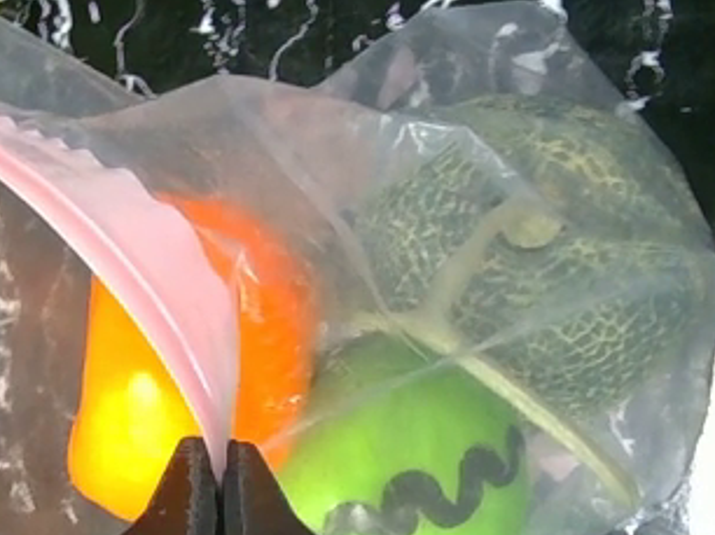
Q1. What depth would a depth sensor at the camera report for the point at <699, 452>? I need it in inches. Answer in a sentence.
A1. The point at <699, 452> lies at roughly 15 in from the camera.

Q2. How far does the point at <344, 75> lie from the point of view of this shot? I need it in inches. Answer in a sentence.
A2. The camera is separated from the point at <344, 75> by 17 in.

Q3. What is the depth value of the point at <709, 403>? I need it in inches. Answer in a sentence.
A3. The estimated depth of the point at <709, 403> from the camera is 15 in.

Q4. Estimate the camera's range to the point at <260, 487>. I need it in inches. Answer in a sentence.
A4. In camera coordinates, the point at <260, 487> has a depth of 5 in.

